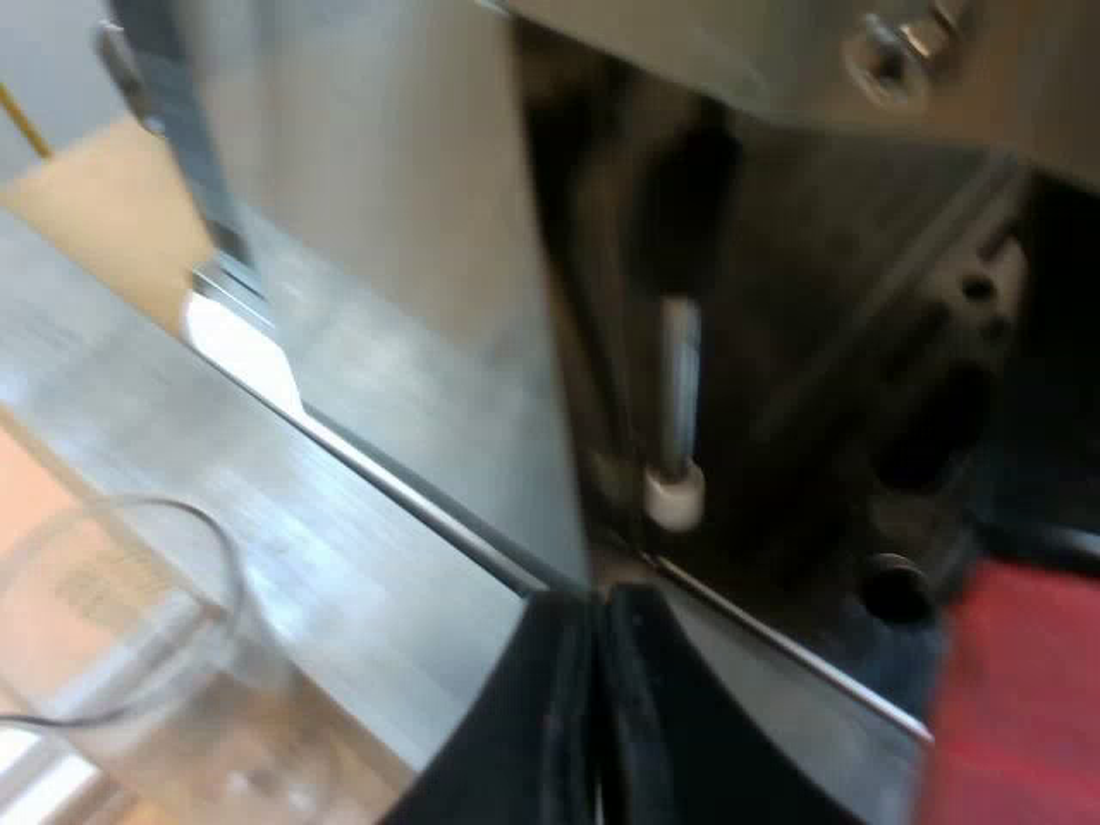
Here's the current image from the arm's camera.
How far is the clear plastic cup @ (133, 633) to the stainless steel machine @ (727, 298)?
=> 6.8 inches
